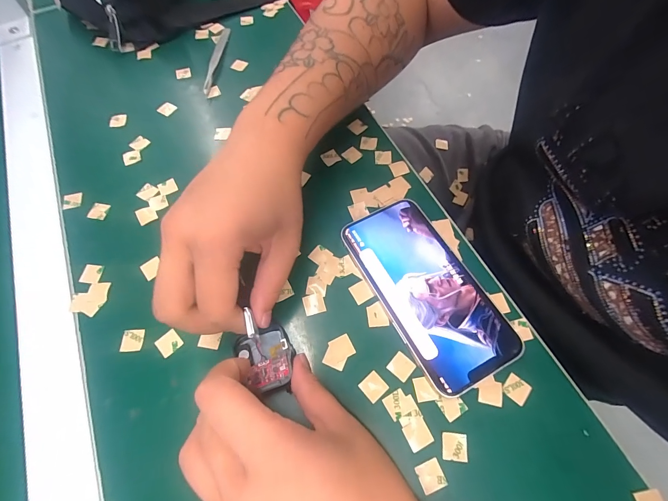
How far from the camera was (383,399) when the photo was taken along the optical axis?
0.220 meters

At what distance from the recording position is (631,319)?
180 millimetres

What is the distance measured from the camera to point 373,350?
23.4cm

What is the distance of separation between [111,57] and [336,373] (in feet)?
1.409

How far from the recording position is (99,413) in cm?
21.8

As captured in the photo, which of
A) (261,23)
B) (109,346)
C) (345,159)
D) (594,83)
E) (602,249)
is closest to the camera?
(594,83)

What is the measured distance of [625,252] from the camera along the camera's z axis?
194 mm

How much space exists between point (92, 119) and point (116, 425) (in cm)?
29.3

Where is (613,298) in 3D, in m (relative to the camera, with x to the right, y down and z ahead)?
(0.160, 0.028, 0.189)

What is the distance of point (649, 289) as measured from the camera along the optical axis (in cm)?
17.5

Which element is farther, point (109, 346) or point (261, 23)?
point (261, 23)

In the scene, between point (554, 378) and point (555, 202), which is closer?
point (554, 378)

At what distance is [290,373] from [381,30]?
26.4 centimetres

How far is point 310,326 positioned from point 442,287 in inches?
3.98

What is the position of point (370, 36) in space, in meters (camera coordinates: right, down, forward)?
(0.028, -0.166, 0.256)

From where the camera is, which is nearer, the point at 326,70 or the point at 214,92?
the point at 326,70

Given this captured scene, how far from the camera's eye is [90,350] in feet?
0.773

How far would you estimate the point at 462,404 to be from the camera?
0.714ft

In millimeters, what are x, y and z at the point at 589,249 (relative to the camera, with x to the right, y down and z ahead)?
(165, -1, 214)

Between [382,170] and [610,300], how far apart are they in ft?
0.627

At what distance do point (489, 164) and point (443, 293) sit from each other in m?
0.237

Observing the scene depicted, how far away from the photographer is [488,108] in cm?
139.1

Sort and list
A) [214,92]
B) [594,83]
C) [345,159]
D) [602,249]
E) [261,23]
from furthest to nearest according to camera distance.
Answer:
1. [261,23]
2. [214,92]
3. [345,159]
4. [602,249]
5. [594,83]
